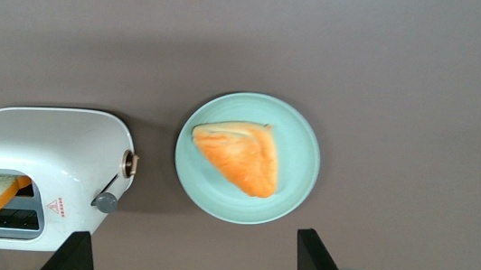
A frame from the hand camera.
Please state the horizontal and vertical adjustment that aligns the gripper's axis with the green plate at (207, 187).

left by 1.1 centimetres and down by 11.0 centimetres

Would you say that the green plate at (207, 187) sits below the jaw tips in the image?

no

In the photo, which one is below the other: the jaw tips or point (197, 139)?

the jaw tips

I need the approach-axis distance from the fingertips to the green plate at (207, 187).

35.3 centimetres

